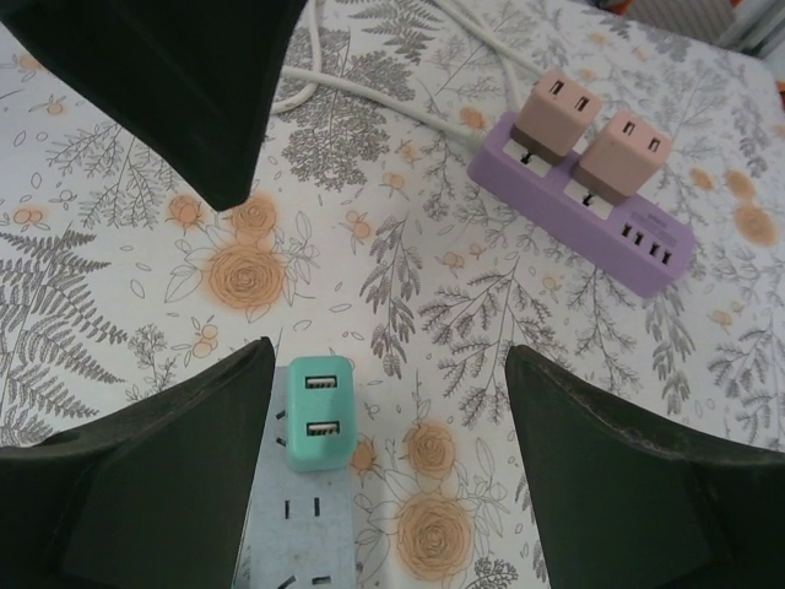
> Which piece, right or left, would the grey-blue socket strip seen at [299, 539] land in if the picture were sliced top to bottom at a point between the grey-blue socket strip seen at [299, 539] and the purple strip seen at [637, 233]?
Left
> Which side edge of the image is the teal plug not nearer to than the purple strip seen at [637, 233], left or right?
Right
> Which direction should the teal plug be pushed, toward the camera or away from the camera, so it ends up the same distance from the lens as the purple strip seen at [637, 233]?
Away from the camera
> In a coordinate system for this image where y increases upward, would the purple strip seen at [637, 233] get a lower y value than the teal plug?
No
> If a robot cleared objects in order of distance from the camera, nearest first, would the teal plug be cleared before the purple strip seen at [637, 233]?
Yes
